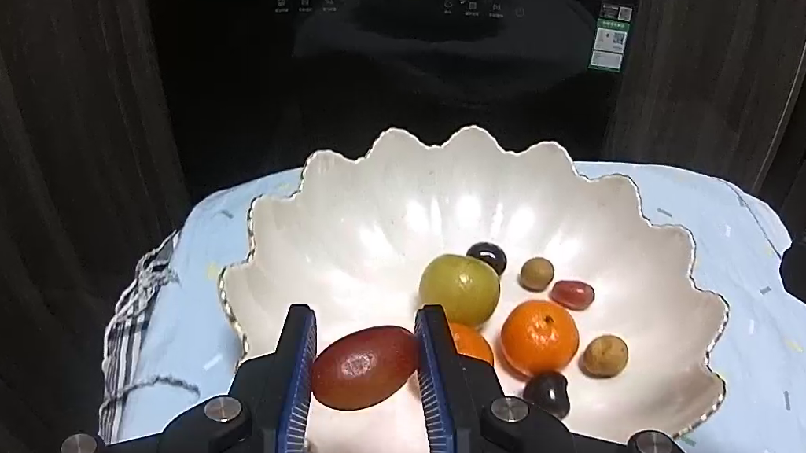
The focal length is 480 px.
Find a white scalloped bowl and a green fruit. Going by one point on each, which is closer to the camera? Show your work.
White scalloped bowl: at (351, 244), depth: about 32.3 cm
Green fruit: at (459, 284), depth: about 26.1 cm
Comparison: 26.1 < 32.3
Answer: green fruit
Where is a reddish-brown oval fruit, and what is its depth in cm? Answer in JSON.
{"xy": [363, 366], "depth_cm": 10.8}
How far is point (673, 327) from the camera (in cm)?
24.0
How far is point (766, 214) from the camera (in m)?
0.35
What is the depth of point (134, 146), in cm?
60.6
